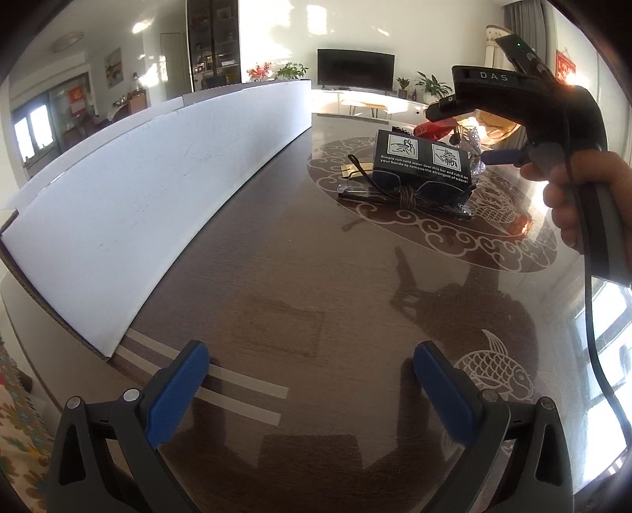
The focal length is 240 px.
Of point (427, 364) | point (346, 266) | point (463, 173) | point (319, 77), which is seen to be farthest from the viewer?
point (319, 77)

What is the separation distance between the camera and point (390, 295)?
0.461ft

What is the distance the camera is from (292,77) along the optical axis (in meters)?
2.241

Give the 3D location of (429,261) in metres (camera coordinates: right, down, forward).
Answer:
(0.087, -0.009, 0.161)

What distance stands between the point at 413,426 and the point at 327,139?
394 millimetres

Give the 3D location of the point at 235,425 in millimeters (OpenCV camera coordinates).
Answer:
(-33, 68, 91)

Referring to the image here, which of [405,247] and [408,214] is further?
[408,214]

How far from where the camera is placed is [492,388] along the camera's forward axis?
0.094 m

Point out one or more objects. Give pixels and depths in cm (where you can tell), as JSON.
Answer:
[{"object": "cable", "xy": [592, 354]}, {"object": "black box", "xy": [425, 158], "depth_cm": 19.7}, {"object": "long white cardboard box", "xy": [158, 197], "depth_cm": 12.9}]

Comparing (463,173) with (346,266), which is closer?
(346,266)

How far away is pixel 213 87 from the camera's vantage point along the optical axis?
2.441 m

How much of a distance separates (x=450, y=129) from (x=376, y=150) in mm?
135

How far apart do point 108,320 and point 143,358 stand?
31 mm

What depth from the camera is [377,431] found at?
89mm

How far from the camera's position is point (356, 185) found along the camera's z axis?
0.773ft

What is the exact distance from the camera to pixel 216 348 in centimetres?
11.7

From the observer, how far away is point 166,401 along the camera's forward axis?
0.212 feet

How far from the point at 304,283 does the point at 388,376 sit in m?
0.074
